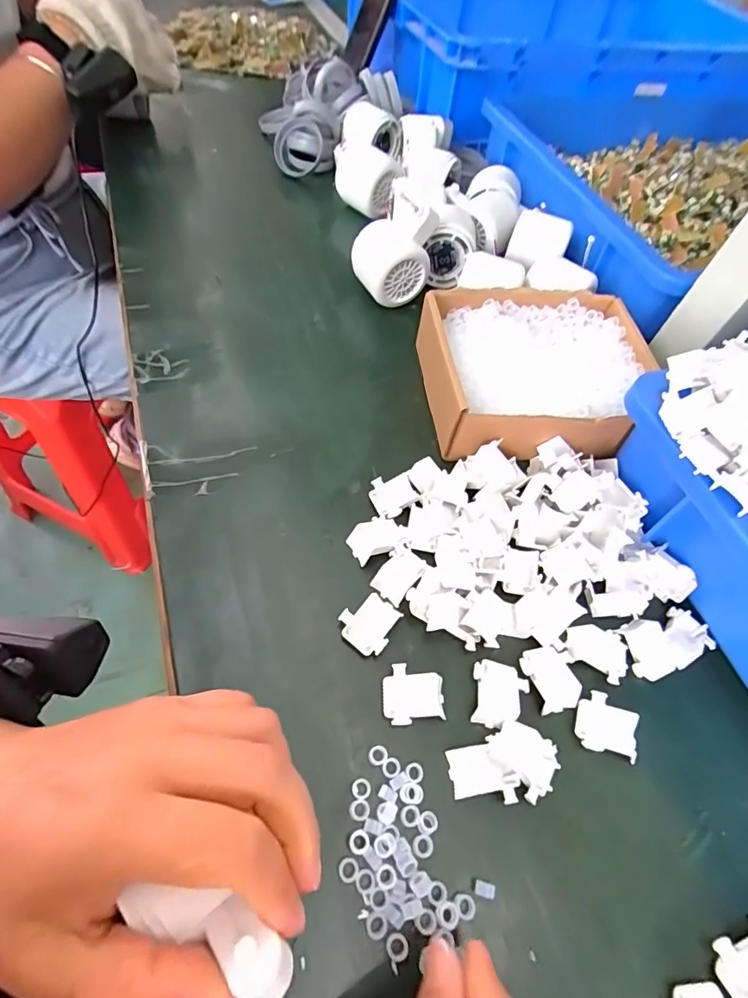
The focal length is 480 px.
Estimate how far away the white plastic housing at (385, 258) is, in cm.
43.4
